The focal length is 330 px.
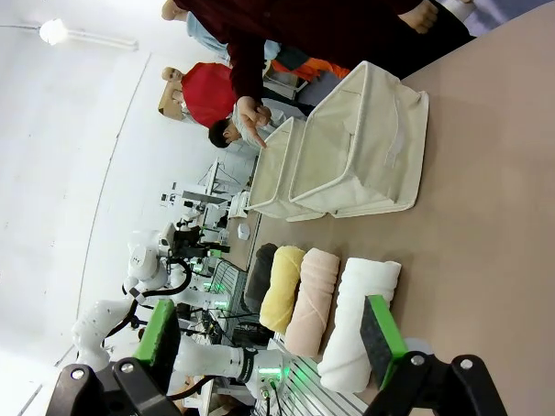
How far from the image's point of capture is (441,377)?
8.6cm

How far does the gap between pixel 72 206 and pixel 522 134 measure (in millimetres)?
5420

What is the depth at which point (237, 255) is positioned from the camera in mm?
2350

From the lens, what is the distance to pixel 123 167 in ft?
15.79

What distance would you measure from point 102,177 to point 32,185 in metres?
1.22

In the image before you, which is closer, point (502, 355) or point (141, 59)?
point (502, 355)

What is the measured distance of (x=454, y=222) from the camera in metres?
0.41

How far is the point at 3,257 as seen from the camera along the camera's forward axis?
157.55 inches

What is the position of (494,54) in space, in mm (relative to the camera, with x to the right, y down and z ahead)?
(322, -231, 383)

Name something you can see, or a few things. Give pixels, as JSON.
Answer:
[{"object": "white towel", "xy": [356, 321]}]

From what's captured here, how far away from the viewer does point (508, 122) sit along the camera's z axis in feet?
1.15

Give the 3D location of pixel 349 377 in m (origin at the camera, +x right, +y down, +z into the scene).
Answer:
(0.110, 0.255, 0.449)

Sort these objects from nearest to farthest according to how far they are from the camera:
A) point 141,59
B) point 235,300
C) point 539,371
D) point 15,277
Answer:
point 539,371 → point 235,300 → point 15,277 → point 141,59

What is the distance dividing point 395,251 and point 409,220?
2.19 inches

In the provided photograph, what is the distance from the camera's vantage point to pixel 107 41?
179.36 inches

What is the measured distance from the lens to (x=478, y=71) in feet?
1.36

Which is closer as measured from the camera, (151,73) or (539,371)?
(539,371)

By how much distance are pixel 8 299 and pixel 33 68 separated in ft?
12.59
